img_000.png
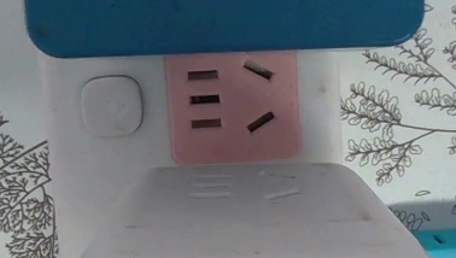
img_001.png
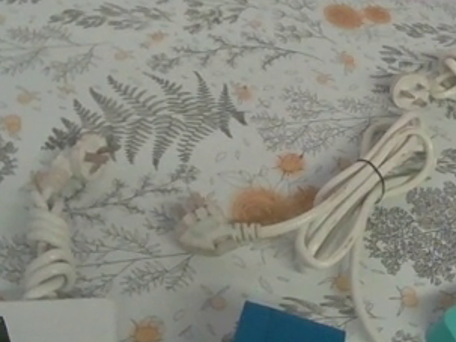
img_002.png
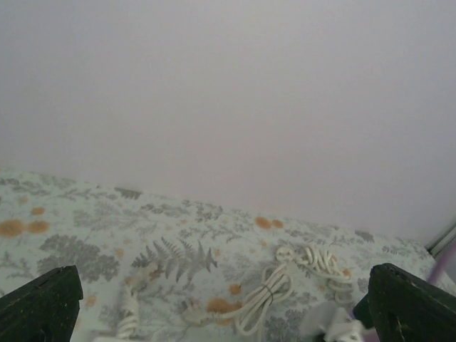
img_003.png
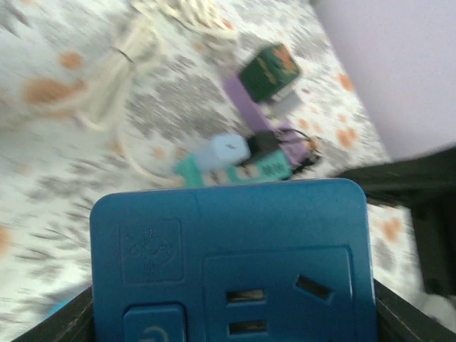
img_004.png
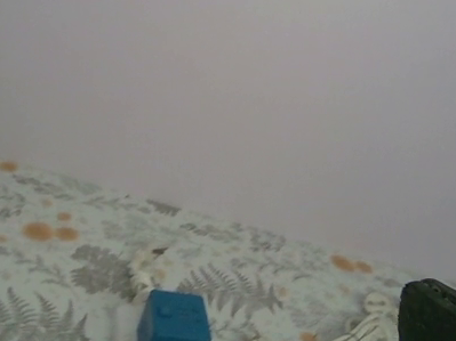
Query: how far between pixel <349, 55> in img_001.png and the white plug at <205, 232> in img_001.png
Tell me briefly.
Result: 266 millimeters or so.
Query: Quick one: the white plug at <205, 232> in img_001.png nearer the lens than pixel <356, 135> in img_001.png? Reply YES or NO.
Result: YES
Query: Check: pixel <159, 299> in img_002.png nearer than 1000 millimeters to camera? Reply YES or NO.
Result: YES
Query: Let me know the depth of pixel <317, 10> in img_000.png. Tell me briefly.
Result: 76 millimeters, roughly.
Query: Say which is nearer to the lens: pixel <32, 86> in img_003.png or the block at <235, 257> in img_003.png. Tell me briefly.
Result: Should be the block at <235, 257> in img_003.png.
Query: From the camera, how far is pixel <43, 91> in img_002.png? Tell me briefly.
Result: About 510 millimeters.
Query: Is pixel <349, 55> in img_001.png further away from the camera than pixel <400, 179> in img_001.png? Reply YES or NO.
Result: YES
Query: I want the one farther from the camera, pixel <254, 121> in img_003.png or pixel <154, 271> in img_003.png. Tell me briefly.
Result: Pixel <254, 121> in img_003.png, it's more distant.
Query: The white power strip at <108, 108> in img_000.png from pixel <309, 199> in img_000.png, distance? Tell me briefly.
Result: They're about 61 millimeters apart.
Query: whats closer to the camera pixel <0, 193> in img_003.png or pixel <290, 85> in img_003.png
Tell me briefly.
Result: The nearer one is pixel <0, 193> in img_003.png.
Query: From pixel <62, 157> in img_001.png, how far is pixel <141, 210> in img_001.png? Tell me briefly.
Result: I'd say 65 millimeters.
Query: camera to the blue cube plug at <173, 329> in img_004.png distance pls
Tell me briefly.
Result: 488 millimeters from the camera.
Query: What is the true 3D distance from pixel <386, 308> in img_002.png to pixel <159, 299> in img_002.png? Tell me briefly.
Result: My estimate is 447 millimeters.
